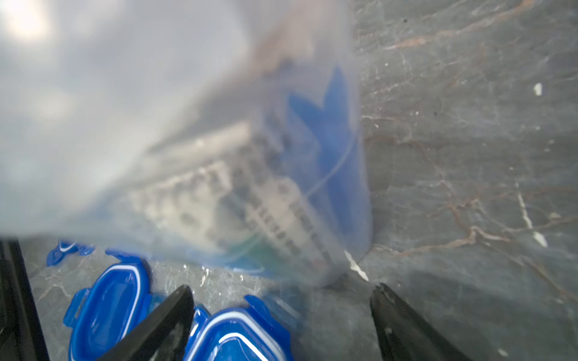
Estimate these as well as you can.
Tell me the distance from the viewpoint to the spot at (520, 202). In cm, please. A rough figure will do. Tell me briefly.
The camera sees the spot at (520, 202) at a depth of 10 cm.
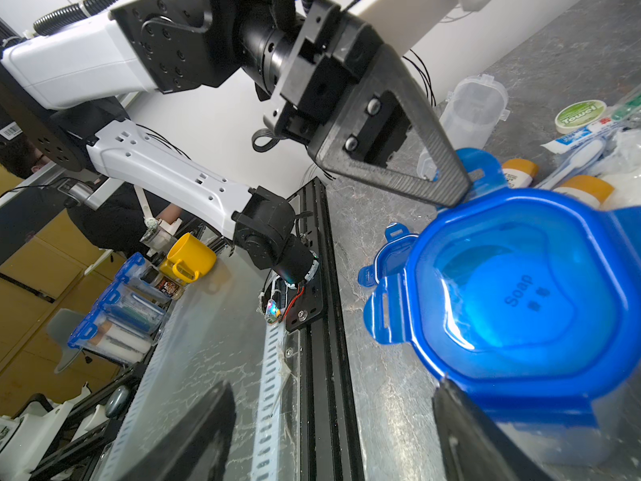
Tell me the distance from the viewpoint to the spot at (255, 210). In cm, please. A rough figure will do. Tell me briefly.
The camera sees the spot at (255, 210) at a depth of 38 cm.
